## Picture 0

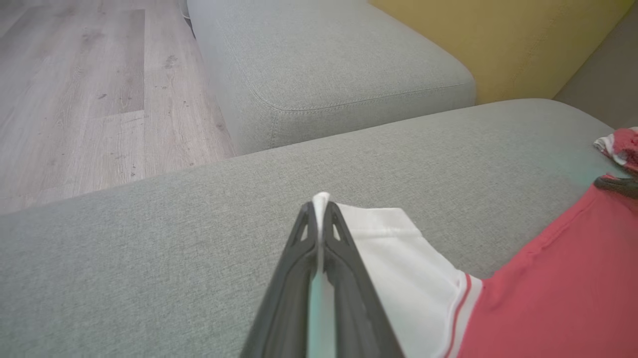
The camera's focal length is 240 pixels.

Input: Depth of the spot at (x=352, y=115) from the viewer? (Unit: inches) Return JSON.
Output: {"result_in": 17.4}
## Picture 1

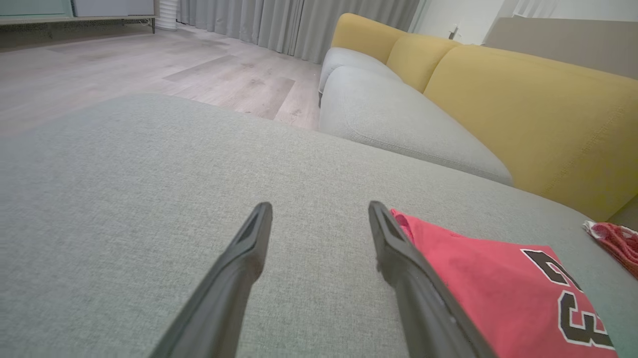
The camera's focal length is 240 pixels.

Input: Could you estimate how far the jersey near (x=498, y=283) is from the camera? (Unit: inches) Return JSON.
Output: {"result_in": 7.5}
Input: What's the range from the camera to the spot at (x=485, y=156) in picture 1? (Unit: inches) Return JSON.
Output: {"result_in": 28.5}
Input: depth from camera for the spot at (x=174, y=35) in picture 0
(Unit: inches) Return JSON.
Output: {"result_in": 51.5}
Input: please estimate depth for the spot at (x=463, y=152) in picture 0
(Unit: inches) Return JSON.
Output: {"result_in": 11.8}
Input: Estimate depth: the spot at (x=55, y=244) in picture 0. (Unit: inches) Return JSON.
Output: {"result_in": 7.4}
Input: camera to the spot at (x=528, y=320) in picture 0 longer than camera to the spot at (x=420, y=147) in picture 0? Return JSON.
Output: {"result": false}
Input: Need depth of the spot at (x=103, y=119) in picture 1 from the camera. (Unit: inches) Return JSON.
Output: {"result_in": 12.2}
